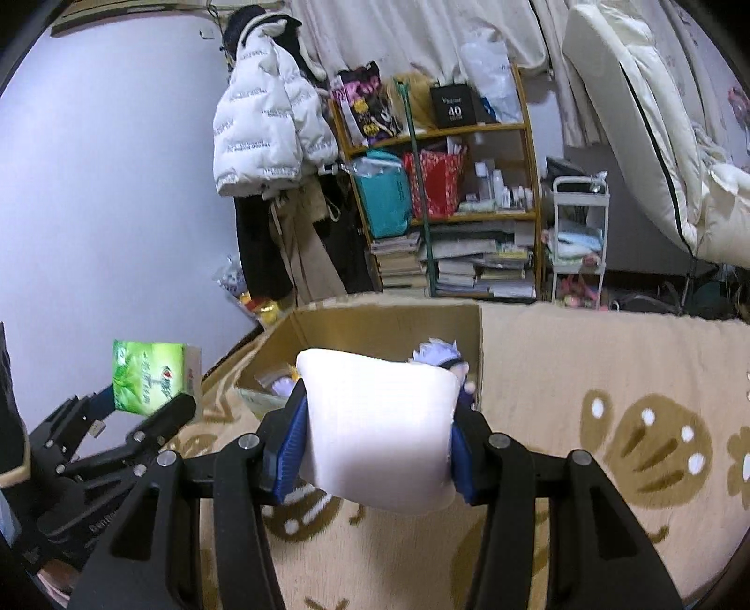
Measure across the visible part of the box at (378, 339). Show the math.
Physical span ≈ 26.1 cm
Edge pixels: (261, 345), (481, 335)
Span in pixels = √((481 − 261)² + (345 − 335)²) = 220 px
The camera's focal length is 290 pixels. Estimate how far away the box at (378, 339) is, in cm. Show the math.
Depth = focal length × physical span / span in pixels = 290 × 26.1 / 220 = 34.4 cm
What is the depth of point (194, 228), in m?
1.054
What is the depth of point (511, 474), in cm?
6.1
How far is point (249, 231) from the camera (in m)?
1.035
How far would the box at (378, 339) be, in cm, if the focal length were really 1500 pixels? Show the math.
Depth = focal length × physical span / span in pixels = 1500 × 26.1 / 220 = 178.0 cm
